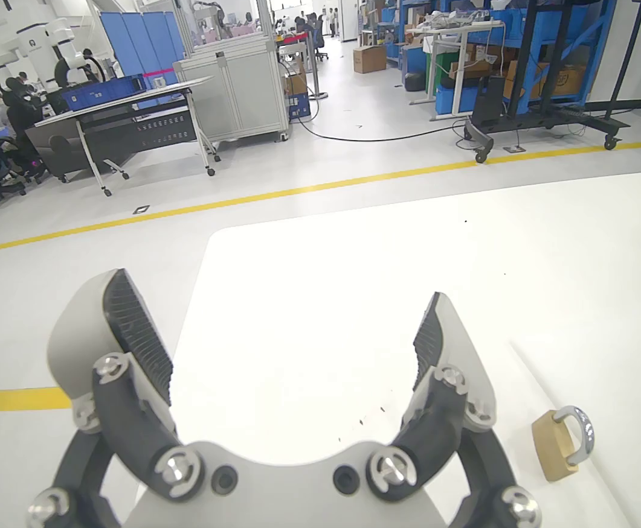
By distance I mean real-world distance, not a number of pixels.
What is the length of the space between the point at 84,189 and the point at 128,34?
338.3 cm

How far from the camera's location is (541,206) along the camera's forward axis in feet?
1.538

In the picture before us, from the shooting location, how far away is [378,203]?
1.883 m

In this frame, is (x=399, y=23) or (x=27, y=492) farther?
(x=399, y=23)

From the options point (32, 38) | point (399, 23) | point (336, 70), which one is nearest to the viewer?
point (32, 38)

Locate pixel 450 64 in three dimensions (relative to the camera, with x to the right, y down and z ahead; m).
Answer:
(1.251, -1.912, 2.895)

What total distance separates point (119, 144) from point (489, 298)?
280.8cm

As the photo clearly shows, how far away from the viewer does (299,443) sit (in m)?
0.248

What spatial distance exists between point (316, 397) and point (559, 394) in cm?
22.2

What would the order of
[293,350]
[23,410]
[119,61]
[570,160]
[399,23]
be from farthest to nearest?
[399,23], [119,61], [570,160], [23,410], [293,350]

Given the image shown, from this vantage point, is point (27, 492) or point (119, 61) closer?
point (27, 492)

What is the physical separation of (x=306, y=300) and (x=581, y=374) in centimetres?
28.6

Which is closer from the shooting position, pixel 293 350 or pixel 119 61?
pixel 293 350

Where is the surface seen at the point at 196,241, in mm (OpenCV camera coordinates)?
(-741, -136, 1670)

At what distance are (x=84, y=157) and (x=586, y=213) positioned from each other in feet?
11.389

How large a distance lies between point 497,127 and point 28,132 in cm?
384.6

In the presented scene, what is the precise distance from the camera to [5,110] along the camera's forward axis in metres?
2.580

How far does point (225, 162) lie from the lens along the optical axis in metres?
2.625

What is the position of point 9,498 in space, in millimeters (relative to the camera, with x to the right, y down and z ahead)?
(-1000, 757, 709)

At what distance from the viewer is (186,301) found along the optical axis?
4.358 ft

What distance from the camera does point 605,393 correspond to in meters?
0.258

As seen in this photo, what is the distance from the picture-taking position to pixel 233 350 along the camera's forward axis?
0.323 metres

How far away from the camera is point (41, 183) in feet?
9.253
